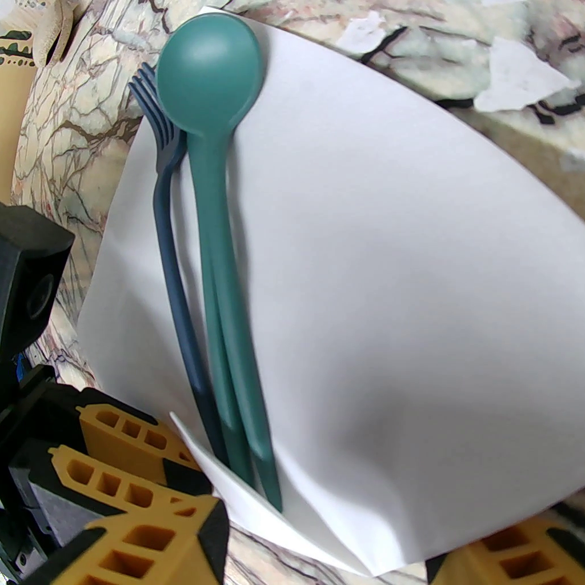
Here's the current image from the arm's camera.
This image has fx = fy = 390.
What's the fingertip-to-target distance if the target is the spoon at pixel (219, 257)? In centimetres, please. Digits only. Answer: 7.2
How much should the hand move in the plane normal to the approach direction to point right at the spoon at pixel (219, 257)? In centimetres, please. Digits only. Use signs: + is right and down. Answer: [-3.4, -4.4]
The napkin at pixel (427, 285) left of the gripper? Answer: No
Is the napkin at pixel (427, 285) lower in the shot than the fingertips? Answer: No
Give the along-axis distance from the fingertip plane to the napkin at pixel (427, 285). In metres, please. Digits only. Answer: 0.019
